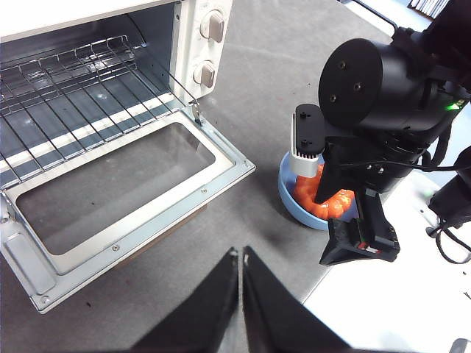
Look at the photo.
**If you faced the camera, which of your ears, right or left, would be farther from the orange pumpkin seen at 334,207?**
Right

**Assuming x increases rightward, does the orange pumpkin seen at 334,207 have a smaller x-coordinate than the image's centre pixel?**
No

